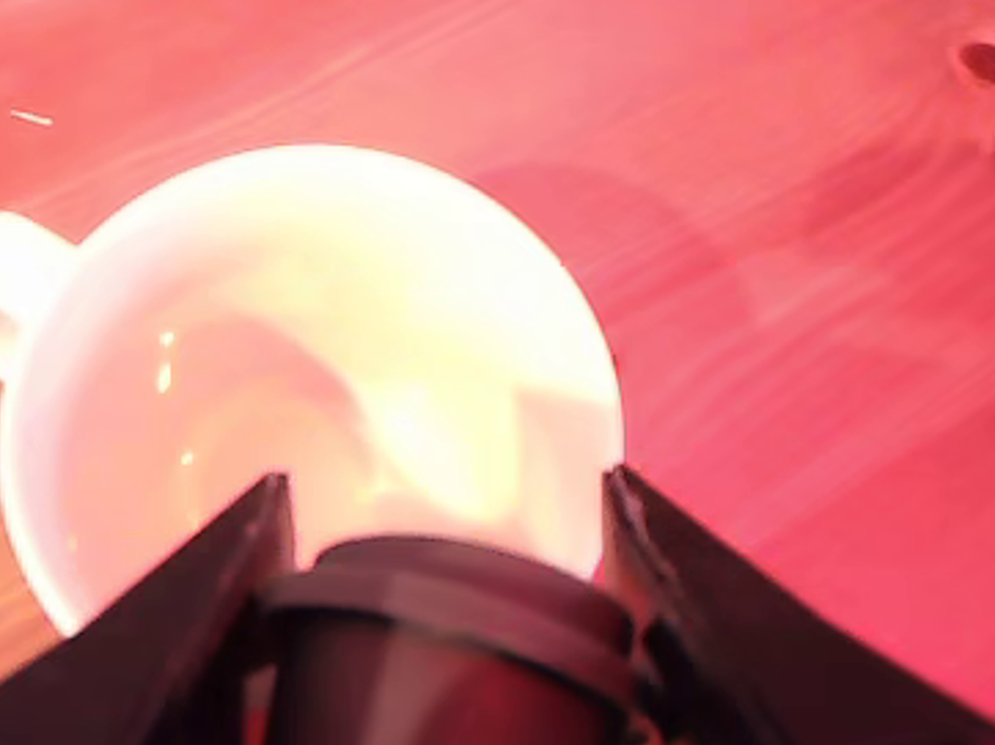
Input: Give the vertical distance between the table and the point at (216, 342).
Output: Approximately 5.0 cm
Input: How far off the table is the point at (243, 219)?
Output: Approximately 7.2 cm
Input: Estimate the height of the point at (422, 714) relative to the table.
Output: Approximately 13.9 cm
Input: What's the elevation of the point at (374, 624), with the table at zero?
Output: Approximately 13.8 cm
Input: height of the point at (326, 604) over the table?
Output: Approximately 13.7 cm
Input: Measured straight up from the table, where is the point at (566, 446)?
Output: Approximately 6.9 cm
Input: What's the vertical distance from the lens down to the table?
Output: Approximately 23.1 cm
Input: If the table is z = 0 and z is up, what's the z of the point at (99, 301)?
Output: Approximately 7.4 cm
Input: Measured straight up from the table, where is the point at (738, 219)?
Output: Approximately 0.0 cm
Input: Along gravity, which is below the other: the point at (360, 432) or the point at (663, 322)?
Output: The point at (663, 322)
